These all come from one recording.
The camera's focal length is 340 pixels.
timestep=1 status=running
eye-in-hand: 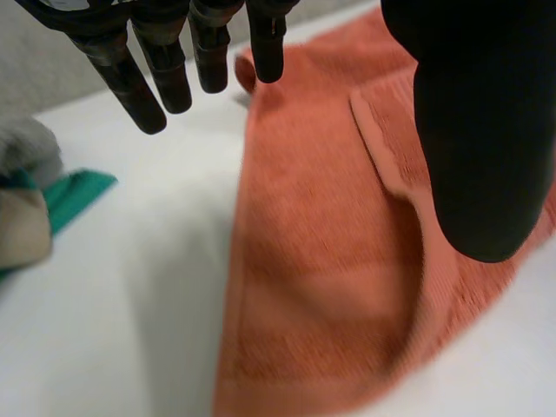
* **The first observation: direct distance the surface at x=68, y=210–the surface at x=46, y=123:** 33.8 centimeters.
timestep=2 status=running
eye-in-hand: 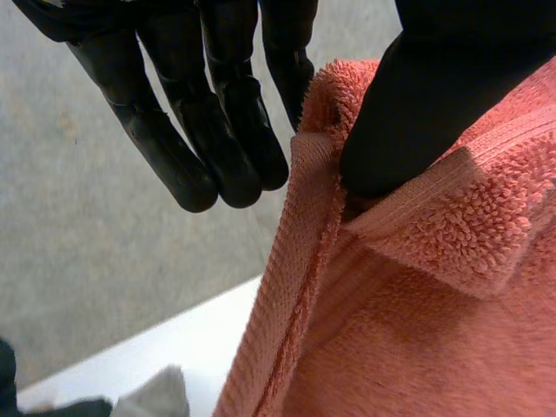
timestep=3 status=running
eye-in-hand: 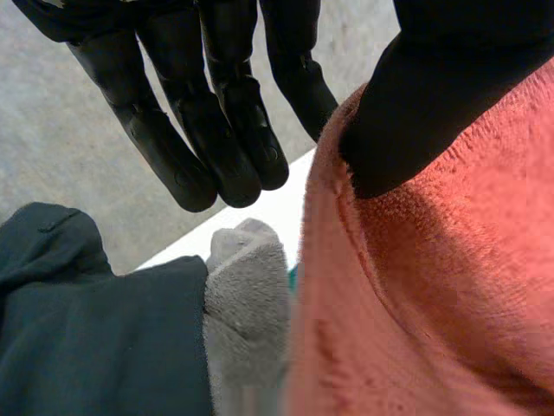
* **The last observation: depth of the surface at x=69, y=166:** 56.2 centimeters.
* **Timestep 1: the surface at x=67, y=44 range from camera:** 53.8 centimeters.
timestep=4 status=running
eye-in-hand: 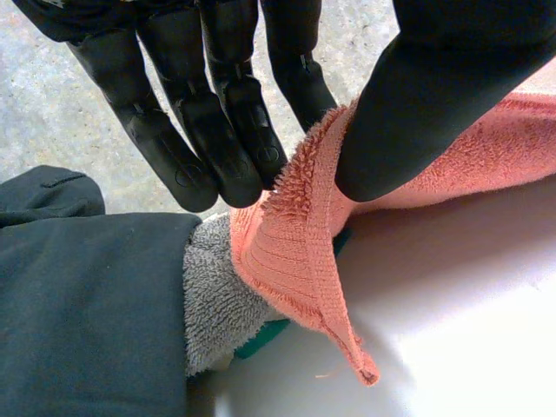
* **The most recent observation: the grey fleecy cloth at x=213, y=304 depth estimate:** 17.1 centimeters.
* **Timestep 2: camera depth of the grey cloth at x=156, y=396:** 36.1 centimeters.
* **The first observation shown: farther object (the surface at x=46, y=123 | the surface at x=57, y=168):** The surface at x=46, y=123.
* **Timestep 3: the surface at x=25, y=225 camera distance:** 35.2 centimeters.
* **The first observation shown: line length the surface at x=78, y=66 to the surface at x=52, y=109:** 8.3 centimeters.
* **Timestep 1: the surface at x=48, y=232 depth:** 26.7 centimeters.
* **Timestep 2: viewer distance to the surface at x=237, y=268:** 72.7 centimeters.
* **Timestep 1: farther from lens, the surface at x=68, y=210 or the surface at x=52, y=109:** The surface at x=52, y=109.
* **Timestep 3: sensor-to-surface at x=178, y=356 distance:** 19.5 centimeters.
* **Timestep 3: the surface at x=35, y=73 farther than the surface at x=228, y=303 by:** 28.3 centimeters.
